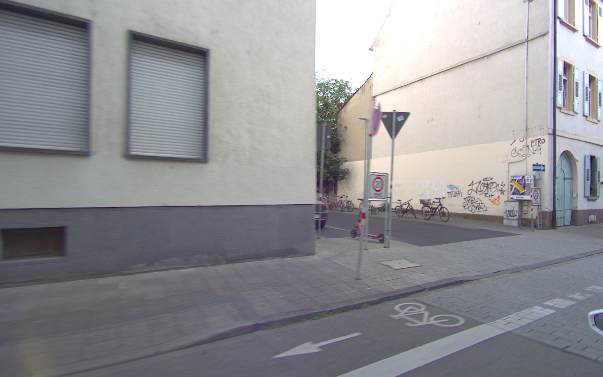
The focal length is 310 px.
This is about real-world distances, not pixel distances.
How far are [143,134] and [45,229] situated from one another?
6.67ft

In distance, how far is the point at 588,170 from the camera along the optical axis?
15.9 metres

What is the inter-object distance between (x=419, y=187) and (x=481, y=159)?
13.0 ft

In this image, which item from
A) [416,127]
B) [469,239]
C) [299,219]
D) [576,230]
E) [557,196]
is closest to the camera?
[299,219]

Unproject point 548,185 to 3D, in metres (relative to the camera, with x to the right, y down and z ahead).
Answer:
(10.55, -0.23, 13.34)

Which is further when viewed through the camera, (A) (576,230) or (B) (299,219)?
(A) (576,230)

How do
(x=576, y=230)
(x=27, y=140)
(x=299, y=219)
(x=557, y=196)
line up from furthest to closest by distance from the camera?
(x=557, y=196) > (x=576, y=230) > (x=299, y=219) > (x=27, y=140)

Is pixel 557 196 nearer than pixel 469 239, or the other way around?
pixel 469 239

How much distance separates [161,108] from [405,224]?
10.1 meters

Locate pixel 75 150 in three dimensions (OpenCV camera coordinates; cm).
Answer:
(-350, -60, 475)

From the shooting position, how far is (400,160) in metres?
19.7

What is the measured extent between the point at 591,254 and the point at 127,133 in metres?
11.3

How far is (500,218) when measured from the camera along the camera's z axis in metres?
14.2

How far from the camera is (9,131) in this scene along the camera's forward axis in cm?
452

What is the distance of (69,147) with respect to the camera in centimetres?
490

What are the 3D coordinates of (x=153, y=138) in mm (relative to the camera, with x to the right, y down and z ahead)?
(-2671, -888, 5493)

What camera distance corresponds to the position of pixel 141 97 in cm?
546

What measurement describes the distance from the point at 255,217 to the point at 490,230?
9.74 metres

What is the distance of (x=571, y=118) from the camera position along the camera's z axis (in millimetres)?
14585

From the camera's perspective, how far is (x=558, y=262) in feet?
23.6

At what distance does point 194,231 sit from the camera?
5.73m

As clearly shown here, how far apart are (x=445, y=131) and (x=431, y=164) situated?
191 centimetres

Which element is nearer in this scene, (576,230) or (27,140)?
(27,140)
